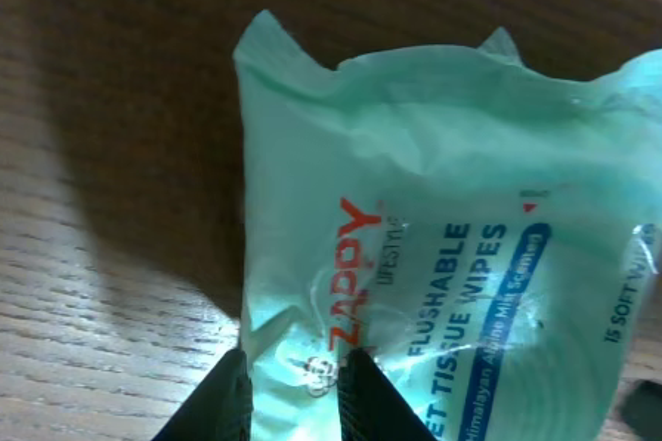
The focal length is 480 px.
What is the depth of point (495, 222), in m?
0.085
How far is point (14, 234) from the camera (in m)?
0.094
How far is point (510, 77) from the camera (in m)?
0.084
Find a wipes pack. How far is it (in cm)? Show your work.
Location: (469, 184)
Edges: (247, 240), (655, 272)
Size in pixels = √((655 − 247)² + (272 − 240)²) = 409 px
Actual size ≈ 7.7 cm
Depth = focal length × actual size ÷ size in pixels = 480 × 7.7 ÷ 409 = 9.0 cm
